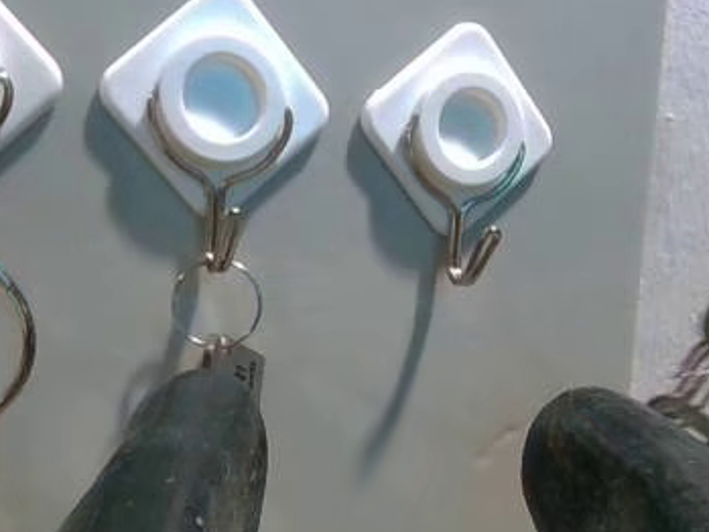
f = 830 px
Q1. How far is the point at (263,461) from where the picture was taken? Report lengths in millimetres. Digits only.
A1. 99

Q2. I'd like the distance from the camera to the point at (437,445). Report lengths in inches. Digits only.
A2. 8.2

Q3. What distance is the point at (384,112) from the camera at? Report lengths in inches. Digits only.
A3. 7.8

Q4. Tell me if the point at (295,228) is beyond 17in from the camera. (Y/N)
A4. N

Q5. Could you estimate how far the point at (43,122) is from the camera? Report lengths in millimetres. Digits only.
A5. 174

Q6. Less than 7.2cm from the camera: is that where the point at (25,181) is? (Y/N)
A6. N

